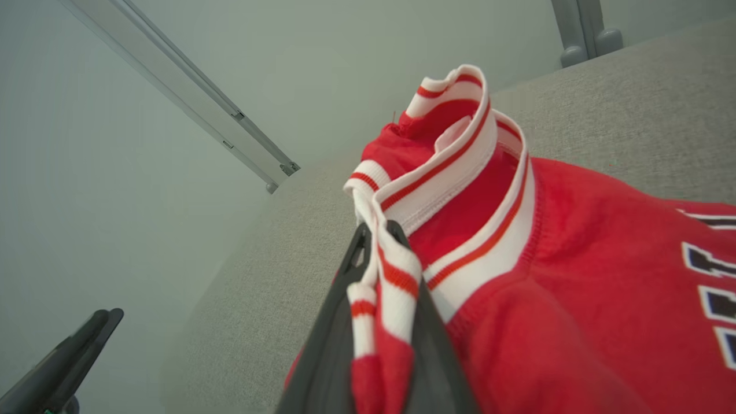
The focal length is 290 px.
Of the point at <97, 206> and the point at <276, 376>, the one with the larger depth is the point at <97, 206>.
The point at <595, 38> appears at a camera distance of 45.5 centimetres.
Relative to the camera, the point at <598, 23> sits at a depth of 43.9 centimetres.
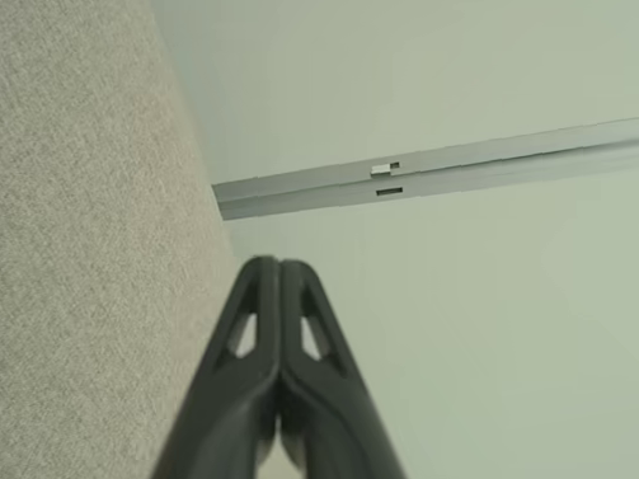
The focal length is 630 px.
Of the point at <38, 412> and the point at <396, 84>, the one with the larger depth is the point at <396, 84>.
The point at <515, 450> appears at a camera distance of 101.0 centimetres.
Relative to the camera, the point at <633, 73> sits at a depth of 64.7 centimetres.
